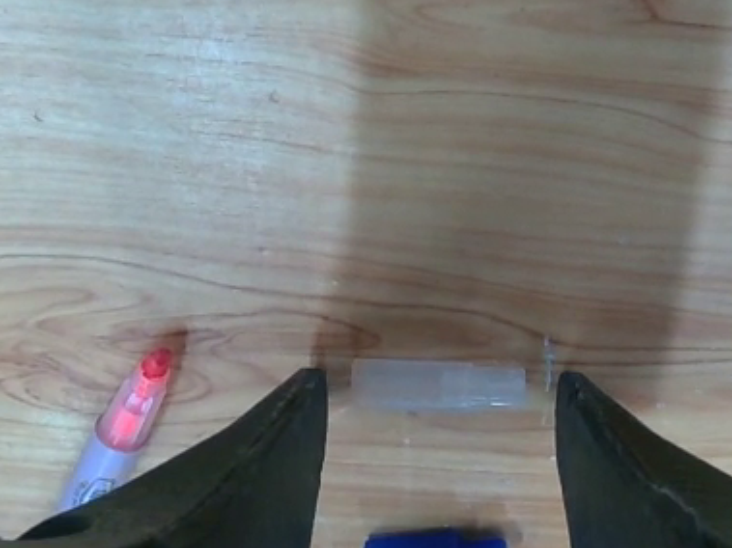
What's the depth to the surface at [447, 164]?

12.3 centimeters.

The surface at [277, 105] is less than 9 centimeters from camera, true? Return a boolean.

False

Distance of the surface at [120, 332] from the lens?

15.3 centimeters.

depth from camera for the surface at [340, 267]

13.7 centimeters.

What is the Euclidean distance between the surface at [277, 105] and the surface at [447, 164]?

2.9 centimeters.

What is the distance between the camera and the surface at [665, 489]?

8.4 centimeters.

